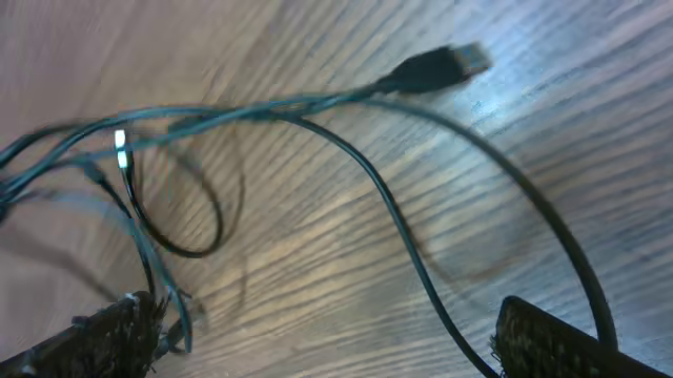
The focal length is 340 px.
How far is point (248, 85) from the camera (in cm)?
21.8
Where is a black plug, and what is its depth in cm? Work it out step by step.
Position in the image: (435, 69)
Endpoints: (380, 87), (486, 54)
Span in the image = √((486 − 380)² + (87 − 54)²) = 111 px
Actual span ≈ 5.1 cm
Depth = focal length × actual span ÷ span in the image = 340 × 5.1 ÷ 111 = 15.6 cm
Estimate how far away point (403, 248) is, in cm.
18.3
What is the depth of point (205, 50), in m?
0.23
